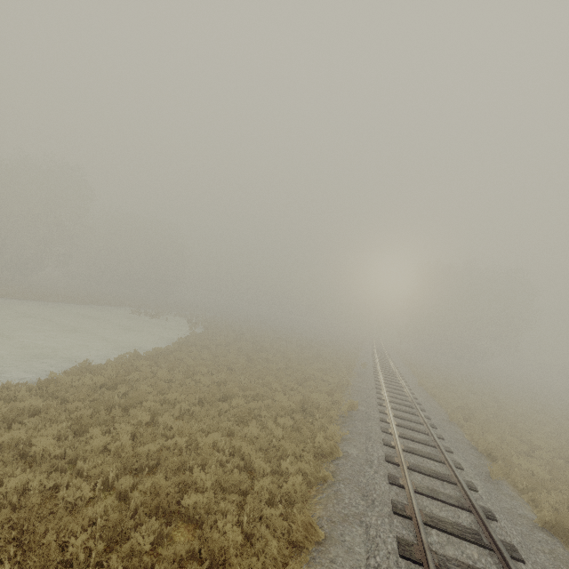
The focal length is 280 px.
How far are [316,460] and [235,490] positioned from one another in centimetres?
310

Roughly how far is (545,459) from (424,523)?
36.3 ft

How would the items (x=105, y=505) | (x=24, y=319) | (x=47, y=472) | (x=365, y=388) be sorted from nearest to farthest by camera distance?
(x=105, y=505) → (x=47, y=472) → (x=365, y=388) → (x=24, y=319)

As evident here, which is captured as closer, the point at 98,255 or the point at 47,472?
the point at 47,472

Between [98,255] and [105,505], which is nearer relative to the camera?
[105,505]

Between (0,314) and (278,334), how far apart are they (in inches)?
1111

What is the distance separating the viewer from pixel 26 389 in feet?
31.7

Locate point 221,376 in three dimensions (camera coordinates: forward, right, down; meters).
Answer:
(14.60, -3.22, 4.72)

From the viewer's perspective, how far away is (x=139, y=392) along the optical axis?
10555 millimetres

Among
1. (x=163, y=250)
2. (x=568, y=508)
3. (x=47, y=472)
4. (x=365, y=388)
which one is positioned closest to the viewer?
(x=47, y=472)

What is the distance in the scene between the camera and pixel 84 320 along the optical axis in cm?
2672

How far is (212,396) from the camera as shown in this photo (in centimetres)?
1245

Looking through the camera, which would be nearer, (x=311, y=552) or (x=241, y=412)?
(x=311, y=552)

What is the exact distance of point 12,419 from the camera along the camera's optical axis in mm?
7797

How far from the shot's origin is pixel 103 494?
6184mm

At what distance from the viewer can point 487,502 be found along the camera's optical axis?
7602mm

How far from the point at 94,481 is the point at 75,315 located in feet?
90.5

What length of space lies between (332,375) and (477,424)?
344 inches

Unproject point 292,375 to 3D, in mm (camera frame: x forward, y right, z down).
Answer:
(18469, 548, 5916)

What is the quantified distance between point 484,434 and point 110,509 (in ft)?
52.3
